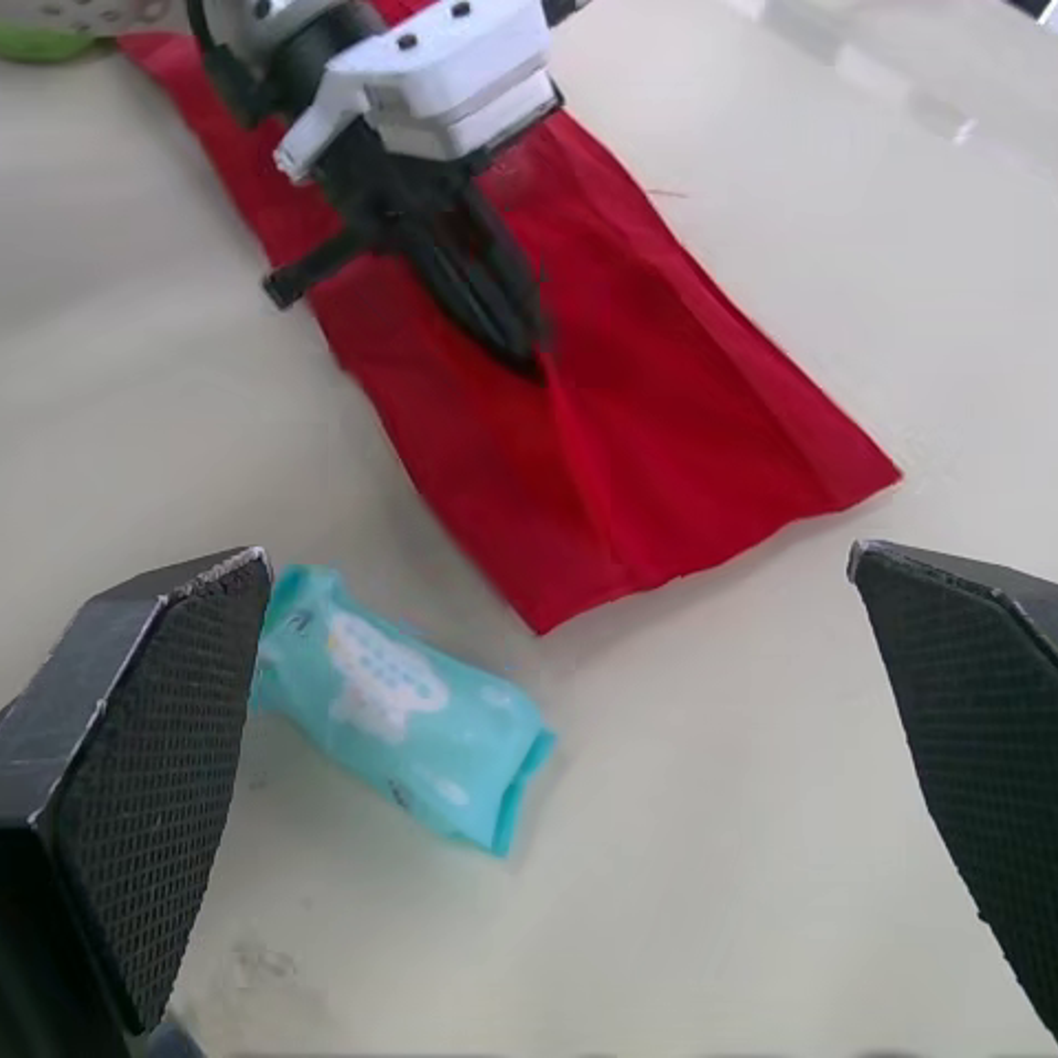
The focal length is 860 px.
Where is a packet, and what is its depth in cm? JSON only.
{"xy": [400, 713], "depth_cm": 23.7}
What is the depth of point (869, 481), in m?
0.33
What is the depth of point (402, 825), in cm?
25.0
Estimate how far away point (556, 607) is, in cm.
28.5
